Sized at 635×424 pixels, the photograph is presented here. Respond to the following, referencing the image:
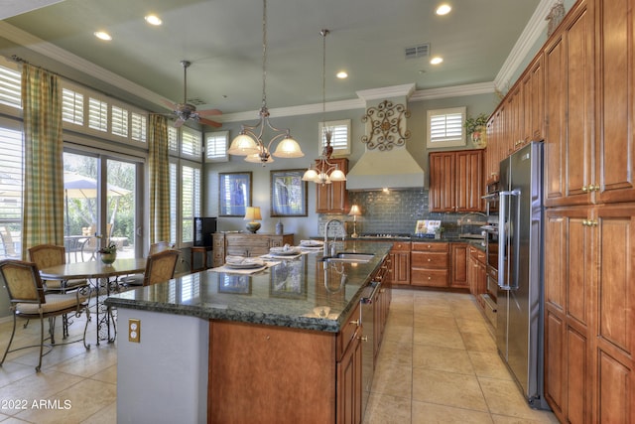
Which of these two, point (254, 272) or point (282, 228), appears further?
point (282, 228)

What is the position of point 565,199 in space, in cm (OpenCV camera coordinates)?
(152, -8, 182)

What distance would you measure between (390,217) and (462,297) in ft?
6.22

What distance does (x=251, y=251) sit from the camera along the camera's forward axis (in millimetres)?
6121

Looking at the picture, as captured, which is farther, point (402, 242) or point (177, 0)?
point (402, 242)

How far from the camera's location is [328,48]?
3998mm

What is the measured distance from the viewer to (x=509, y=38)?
381 cm

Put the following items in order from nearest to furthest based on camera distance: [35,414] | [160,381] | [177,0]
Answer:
[160,381], [35,414], [177,0]

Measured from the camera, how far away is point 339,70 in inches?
184

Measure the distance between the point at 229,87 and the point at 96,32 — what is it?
6.58ft

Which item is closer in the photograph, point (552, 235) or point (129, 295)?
point (129, 295)

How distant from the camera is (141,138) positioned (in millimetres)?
5355

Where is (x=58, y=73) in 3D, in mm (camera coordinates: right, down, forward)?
(-3565, -1895, 4055)

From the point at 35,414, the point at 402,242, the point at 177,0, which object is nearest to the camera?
the point at 35,414

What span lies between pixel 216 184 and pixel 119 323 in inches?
229

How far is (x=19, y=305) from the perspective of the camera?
8.71ft

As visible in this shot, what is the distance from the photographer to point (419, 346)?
10.0 ft

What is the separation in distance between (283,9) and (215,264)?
496 centimetres

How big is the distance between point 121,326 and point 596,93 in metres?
2.68

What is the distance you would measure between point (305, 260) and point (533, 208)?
1.80 m

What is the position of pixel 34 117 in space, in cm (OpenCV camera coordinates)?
(-357, -119, 371)

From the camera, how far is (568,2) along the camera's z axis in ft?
9.43

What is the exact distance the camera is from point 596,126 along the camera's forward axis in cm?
152
